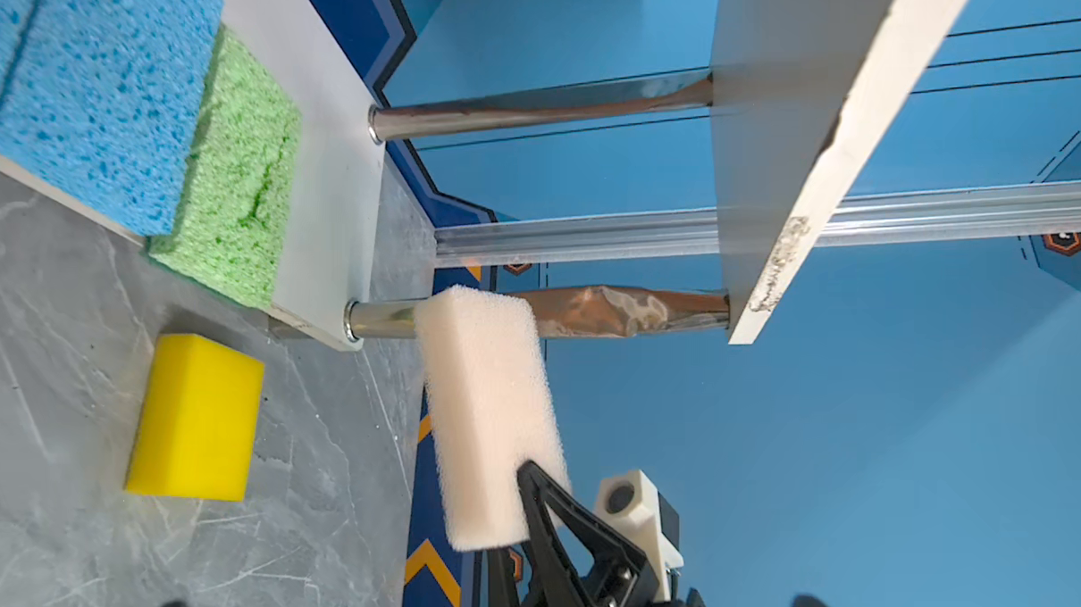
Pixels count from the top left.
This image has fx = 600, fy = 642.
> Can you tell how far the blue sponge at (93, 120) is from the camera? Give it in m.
Its depth is about 0.225 m.
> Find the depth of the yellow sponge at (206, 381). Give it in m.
0.356 m or so.
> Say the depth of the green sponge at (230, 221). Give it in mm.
Looks like 296 mm.
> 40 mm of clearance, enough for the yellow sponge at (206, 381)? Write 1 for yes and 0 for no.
0
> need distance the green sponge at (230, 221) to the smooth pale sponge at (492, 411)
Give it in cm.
It comes to 15.5 cm.
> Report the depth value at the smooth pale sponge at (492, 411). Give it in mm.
I'd estimate 285 mm.
